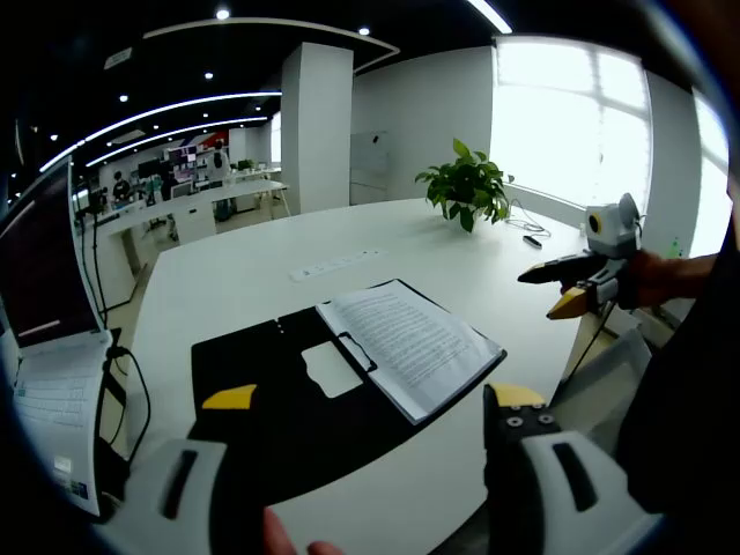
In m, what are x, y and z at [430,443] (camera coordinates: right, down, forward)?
(0.072, 0.205, 0.244)

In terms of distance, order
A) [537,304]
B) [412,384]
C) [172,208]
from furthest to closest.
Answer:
1. [172,208]
2. [537,304]
3. [412,384]

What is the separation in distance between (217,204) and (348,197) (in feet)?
8.302

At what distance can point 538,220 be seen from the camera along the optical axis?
1.376 metres

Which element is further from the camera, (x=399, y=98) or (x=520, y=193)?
(x=399, y=98)

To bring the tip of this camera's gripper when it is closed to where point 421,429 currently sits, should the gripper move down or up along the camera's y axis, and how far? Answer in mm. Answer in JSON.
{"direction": "down", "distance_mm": 135}

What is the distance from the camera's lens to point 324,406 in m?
0.290

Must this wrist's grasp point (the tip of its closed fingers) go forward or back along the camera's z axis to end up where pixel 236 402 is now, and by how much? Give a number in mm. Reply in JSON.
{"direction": "back", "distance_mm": 37}

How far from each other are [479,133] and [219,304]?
2.743m

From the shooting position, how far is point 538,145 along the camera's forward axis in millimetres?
1715

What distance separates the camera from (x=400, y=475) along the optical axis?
0.678ft

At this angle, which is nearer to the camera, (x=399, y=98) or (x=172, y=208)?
(x=172, y=208)

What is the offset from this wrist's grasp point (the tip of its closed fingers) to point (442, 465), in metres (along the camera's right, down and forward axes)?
(0.078, 0.163, 0.099)

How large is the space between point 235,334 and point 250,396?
0.378m

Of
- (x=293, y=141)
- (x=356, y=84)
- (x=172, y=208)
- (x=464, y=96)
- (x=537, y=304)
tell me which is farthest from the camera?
(x=356, y=84)

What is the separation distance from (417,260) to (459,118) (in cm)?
245.4

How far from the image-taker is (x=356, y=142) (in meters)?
3.372

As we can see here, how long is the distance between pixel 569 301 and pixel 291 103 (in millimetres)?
3206

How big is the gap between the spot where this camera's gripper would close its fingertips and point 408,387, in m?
0.226

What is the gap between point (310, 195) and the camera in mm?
2811

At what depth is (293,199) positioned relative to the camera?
2.859 m

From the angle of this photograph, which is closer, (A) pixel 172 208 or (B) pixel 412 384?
(B) pixel 412 384

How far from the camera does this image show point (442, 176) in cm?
94.1

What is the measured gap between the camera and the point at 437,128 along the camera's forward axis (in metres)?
2.448

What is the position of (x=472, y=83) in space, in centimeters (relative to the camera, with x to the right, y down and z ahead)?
(110.6, -215.0, 189.2)

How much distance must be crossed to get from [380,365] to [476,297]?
1.013 feet

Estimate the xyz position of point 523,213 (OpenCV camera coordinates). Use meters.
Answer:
(1.106, -0.471, 1.500)
